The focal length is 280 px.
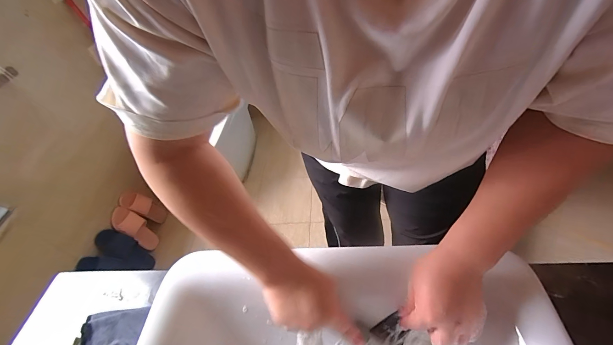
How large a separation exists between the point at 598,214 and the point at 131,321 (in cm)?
95.7

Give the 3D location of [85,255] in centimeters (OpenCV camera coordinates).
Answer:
(-93.7, 35.2, 119.6)

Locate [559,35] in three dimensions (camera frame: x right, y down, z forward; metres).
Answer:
(0.166, -0.090, 0.186)

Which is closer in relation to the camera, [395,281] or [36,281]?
[395,281]

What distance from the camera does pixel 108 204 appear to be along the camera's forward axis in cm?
133.8

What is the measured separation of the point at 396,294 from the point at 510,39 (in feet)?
1.161

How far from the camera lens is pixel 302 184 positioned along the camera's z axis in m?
1.631

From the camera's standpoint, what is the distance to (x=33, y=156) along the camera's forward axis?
1021 millimetres

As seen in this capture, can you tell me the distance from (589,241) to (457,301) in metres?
0.516

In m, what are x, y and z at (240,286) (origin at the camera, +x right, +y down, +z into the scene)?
(-0.110, 0.189, 0.469)

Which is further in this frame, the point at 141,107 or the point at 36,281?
the point at 36,281

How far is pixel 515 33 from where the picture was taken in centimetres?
18.7

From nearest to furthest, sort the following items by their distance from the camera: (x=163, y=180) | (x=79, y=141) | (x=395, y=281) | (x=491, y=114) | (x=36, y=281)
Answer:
(x=491, y=114)
(x=163, y=180)
(x=395, y=281)
(x=36, y=281)
(x=79, y=141)

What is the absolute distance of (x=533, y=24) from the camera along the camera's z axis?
0.182 meters

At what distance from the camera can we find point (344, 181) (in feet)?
1.663

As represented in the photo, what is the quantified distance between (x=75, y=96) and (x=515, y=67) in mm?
1541

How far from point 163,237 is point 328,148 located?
147.4 cm

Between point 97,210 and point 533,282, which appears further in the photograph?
point 97,210

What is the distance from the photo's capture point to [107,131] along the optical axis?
4.449 feet

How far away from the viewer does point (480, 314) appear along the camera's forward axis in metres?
0.341

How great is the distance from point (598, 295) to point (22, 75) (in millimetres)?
1662

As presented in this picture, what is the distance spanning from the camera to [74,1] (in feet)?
4.138

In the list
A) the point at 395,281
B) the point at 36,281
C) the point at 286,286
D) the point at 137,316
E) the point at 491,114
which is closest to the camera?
the point at 491,114
